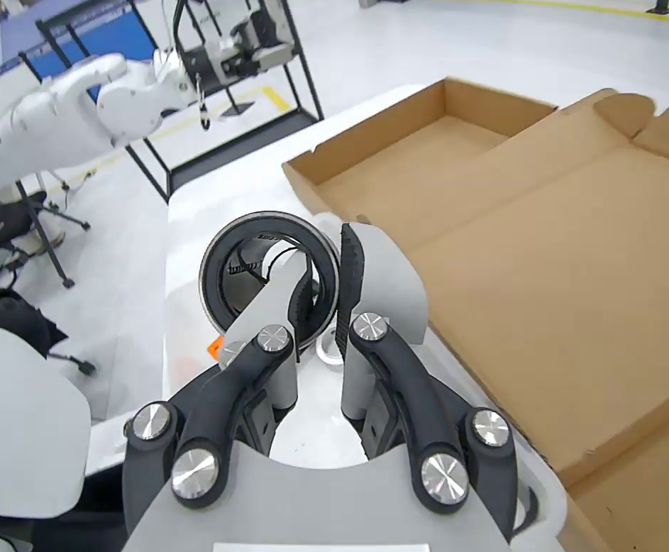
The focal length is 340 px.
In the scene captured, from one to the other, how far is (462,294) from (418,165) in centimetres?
29.2

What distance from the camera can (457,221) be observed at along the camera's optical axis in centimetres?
35.4

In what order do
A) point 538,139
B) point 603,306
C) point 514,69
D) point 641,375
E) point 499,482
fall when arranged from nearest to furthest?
point 499,482 < point 641,375 < point 603,306 < point 538,139 < point 514,69

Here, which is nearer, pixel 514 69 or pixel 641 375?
pixel 641 375

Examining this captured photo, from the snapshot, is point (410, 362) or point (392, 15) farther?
point (392, 15)

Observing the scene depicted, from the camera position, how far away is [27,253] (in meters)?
2.086

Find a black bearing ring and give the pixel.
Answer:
[223, 271]

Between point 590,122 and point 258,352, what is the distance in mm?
464

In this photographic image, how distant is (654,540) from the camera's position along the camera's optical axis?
0.202 m

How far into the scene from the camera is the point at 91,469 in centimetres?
71.5

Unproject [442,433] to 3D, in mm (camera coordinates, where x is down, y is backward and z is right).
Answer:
(31, -68, 20)

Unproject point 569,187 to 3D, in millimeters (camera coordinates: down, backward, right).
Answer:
(-89, -338, 241)

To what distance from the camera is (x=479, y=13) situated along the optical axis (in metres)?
2.667

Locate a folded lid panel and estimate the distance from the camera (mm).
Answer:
(573,275), 276 mm

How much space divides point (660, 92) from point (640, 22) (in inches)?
36.35

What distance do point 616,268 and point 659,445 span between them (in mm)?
130

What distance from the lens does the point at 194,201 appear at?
25.98 inches

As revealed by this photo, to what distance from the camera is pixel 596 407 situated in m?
0.214

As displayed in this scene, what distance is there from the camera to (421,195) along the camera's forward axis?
1.215 ft
